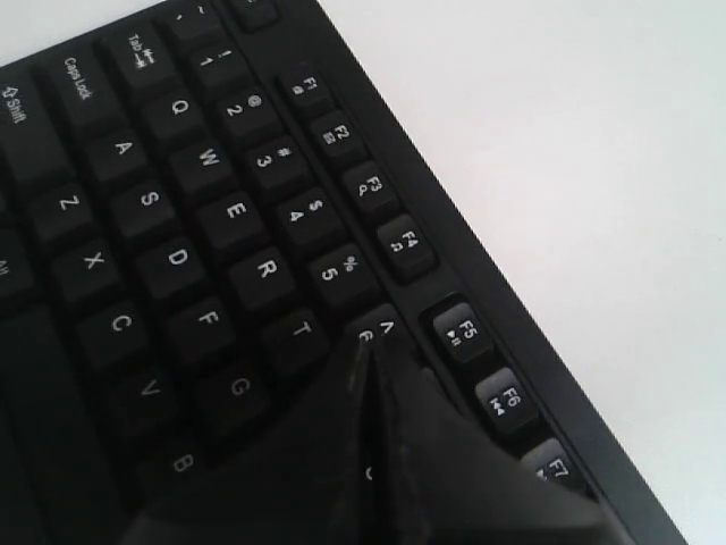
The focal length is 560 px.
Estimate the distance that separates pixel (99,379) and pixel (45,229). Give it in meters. 0.044
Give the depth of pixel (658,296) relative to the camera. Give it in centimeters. 17.7
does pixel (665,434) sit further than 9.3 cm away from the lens Yes.
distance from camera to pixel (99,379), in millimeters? 138
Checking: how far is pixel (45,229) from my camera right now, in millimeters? 150
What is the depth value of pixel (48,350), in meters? 0.140
